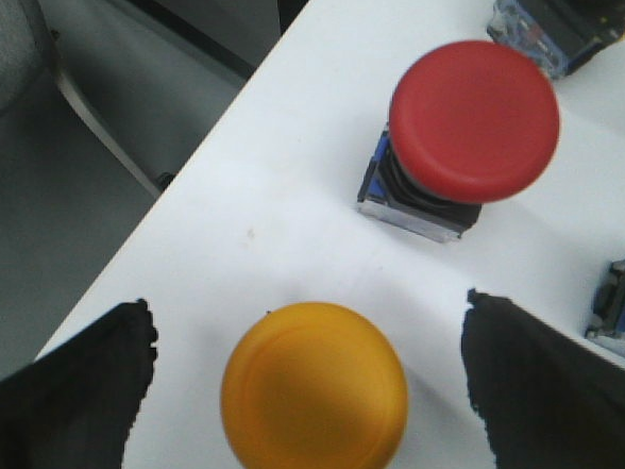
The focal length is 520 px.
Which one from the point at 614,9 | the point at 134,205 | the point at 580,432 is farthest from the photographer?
the point at 134,205

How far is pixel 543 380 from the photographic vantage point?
0.087m

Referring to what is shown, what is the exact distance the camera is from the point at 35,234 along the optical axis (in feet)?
3.047

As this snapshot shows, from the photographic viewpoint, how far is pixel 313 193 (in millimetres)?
190

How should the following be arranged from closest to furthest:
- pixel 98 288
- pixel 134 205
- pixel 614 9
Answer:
1. pixel 614 9
2. pixel 98 288
3. pixel 134 205

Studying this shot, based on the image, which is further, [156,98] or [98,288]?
[156,98]

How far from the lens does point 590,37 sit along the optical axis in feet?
0.535

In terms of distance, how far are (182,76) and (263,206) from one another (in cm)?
87.9

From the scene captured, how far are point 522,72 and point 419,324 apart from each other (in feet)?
0.310

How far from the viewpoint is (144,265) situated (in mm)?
185

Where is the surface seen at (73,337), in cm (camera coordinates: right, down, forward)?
(-4.2, 1.8, 9.2)

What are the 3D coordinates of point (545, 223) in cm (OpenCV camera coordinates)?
(8.4, -0.4, 18.9)

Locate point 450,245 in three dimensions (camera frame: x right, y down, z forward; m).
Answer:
(0.049, 0.004, 0.187)

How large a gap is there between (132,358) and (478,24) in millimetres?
176

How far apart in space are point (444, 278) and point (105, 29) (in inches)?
40.13

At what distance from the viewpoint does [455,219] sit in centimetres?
15.5

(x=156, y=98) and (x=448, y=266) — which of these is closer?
(x=448, y=266)

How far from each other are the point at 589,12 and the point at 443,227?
0.262ft

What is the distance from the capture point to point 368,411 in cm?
10.5

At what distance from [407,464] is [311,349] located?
0.298 ft

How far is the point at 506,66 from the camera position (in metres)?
0.118

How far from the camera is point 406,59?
199mm

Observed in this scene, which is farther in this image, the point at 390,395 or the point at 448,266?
the point at 448,266
